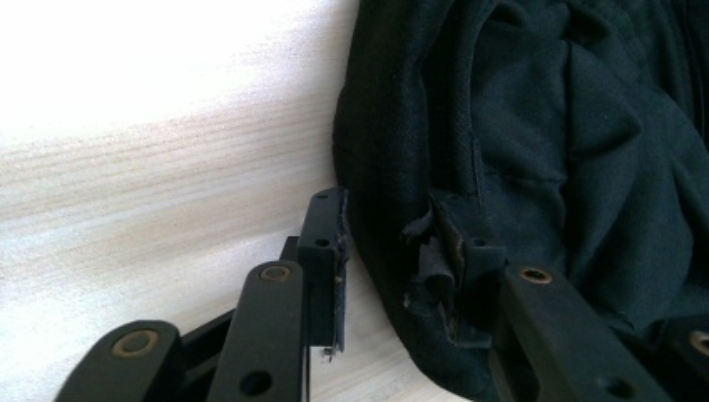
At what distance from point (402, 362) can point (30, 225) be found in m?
0.147

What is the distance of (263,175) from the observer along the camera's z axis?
0.130 m

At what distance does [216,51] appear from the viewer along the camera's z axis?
119mm

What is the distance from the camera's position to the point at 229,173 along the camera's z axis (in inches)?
4.91

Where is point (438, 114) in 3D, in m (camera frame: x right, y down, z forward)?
(0.024, -0.024, 0.101)

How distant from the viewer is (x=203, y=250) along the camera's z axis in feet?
0.402

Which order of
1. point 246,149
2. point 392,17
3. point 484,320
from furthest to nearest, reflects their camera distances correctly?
point 246,149
point 392,17
point 484,320

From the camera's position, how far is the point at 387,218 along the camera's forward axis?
100mm

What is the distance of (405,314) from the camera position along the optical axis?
10.0 centimetres

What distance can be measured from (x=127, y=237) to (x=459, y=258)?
99 mm

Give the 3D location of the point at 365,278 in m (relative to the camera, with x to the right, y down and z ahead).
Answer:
(0.004, 0.033, 0.153)

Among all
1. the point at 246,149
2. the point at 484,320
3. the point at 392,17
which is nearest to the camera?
the point at 484,320

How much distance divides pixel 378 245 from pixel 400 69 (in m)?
0.049

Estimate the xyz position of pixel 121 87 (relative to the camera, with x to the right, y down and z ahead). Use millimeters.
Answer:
(-70, -34, 108)

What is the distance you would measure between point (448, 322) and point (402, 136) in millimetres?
48

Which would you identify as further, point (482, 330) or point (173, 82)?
point (173, 82)

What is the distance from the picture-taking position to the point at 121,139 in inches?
4.29

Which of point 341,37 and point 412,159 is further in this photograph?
point 341,37

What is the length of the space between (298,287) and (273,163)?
0.074m

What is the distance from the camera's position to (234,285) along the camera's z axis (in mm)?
129

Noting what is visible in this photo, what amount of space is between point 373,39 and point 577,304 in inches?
3.33

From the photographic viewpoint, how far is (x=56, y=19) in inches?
3.92
